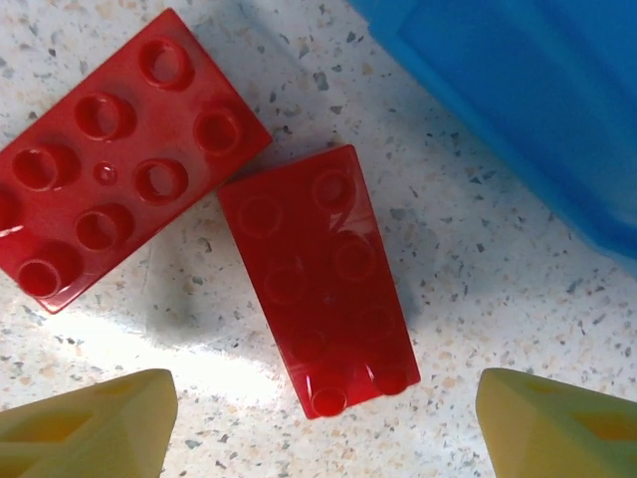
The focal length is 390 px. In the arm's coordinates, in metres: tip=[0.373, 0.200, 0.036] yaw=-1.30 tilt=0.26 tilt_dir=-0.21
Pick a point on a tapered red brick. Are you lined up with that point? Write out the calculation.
Tapered red brick: pixel (318, 280)
Where the gripper would land: (324, 381)
Gap right in the picture ≈ -0.001 m
Gap up in the picture ≈ 0.026 m
Picture right, in the arm's axes = (cos(yaw), sin(yaw)) = (cos(-1.30), sin(-1.30)) = (0.267, -0.964)
Picture up, in the arm's axes = (-sin(yaw), cos(yaw)) = (0.964, 0.267)
Move = gap right × picture right + gap up × picture up = -0.001 × (0.267, -0.964) + 0.026 × (0.964, 0.267) = (0.025, 0.008) m
Target = tip + move = (0.373, 0.200) + (0.025, 0.008) = (0.398, 0.208) m
Distance to move = √(0.025² + 0.008²) = 0.026 m
Lined up (within 0.02 m)? 0.026 ≥ 0.02, so no
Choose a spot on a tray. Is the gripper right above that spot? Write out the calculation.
Tray: pixel (518, 111)
Where the gripper would land: (324, 381)
Gap right in the picture ≈ 0.032 m
Gap up in the picture ≈ 0.062 m
Picture right, in the arm's axes = (cos(yaw), sin(yaw)) = (cos(-1.30), sin(-1.30)) = (0.267, -0.964)
Picture up, in the arm's axes = (-sin(yaw), cos(yaw)) = (0.964, 0.267)
Move = gap right × picture right + gap up × picture up = 0.032 × (0.267, -0.964) + 0.062 × (0.964, 0.267) = (0.068, -0.014) m
Target = tip + move = (0.373, 0.200) + (0.068, -0.014) = (0.441, 0.186) m
Distance to move = √(0.068² + (-0.014)²) = 0.069 m
Lined up (within 0.02 m)? 0.069 ≥ 0.02, so no
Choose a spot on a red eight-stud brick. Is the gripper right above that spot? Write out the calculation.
Red eight-stud brick: pixel (110, 160)
Where the gripper would land: (324, 381)
Gap right in the picture ≈ -0.043 m
Gap up in the picture ≈ 0.054 m
Picture right, in the arm's axes = (cos(yaw), sin(yaw)) = (cos(-1.30), sin(-1.30)) = (0.267, -0.964)
Picture up, in the arm's axes = (-sin(yaw), cos(yaw)) = (0.964, 0.267)
Move = gap right × picture right + gap up × picture up = -0.043 × (0.267, -0.964) + 0.054 × (0.964, 0.267) = (0.041, 0.056) m
Target = tip + move = (0.373, 0.200) + (0.041, 0.056) = (0.414, 0.256) m
Distance to move = √(0.041² + 0.056²) = 0.069 m
Lined up (within 0.02 m)? 0.069 ≥ 0.02, so no
